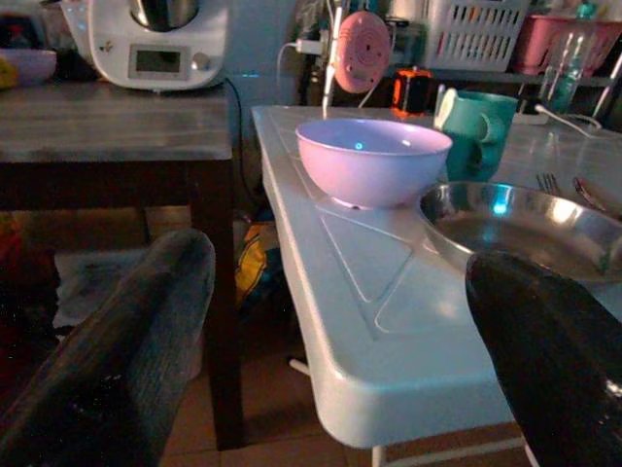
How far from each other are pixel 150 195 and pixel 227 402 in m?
0.49

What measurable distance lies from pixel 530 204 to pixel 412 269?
0.15m

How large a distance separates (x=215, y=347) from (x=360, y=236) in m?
0.52

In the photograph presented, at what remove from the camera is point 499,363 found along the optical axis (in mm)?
84

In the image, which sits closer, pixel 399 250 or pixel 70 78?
pixel 399 250

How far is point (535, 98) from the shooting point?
2.591 ft

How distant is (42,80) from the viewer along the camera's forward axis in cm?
87.5

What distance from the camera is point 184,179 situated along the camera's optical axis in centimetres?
54.8

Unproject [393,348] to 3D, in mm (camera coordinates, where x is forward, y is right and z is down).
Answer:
(208, 42, 62)

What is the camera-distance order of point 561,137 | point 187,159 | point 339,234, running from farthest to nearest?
point 561,137 > point 187,159 > point 339,234

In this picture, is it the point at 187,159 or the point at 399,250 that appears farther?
the point at 187,159

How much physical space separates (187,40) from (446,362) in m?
0.86

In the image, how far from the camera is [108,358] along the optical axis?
0.188 feet

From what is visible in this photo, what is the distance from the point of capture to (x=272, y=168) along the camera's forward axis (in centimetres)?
46.5

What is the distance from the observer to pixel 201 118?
0.67 m

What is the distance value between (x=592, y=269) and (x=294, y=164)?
31.9 cm

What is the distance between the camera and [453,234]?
329mm

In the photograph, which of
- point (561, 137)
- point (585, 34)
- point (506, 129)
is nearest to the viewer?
point (506, 129)

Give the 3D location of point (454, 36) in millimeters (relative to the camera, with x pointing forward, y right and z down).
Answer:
(864, 310, -429)

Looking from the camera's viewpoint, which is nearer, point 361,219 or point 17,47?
point 361,219

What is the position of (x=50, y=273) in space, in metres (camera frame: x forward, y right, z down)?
(1.079, -0.725, 0.116)

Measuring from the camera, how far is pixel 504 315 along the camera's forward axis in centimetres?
8.3

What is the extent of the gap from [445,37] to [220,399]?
913 mm
